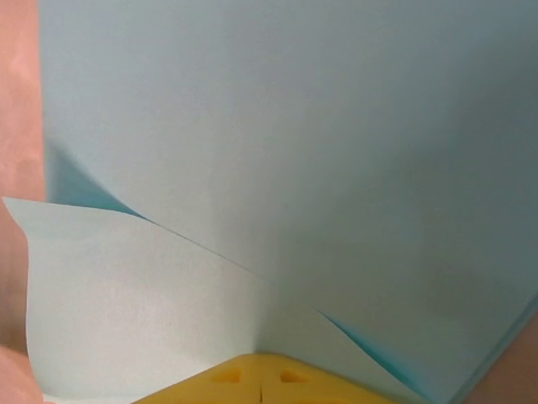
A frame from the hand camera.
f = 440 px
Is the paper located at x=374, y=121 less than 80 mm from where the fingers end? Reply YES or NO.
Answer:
YES
